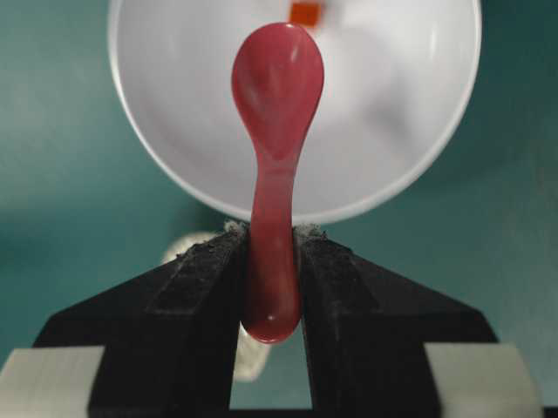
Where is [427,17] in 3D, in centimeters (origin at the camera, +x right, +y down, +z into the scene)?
(6.7, -8.7, 24.8)

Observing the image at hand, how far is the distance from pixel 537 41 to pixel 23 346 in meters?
0.376

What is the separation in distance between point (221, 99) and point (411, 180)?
10.8 centimetres

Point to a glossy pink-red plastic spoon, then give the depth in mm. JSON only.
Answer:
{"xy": [277, 95], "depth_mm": 177}

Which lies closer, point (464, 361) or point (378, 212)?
point (464, 361)

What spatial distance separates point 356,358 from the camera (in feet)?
0.259

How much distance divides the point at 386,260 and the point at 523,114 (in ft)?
0.336

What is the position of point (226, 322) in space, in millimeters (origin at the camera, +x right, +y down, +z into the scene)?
(-11, 23, 126)

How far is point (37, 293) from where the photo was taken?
388 mm

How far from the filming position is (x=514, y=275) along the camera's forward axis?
298mm

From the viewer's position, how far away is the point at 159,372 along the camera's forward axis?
0.250 feet

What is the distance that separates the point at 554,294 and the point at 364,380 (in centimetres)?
25.7

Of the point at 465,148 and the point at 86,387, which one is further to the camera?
the point at 465,148

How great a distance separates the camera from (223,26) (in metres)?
0.280

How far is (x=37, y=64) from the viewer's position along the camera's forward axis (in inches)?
13.47

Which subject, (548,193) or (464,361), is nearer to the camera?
(464,361)

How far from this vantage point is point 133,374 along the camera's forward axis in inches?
2.99

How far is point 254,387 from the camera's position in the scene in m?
0.363
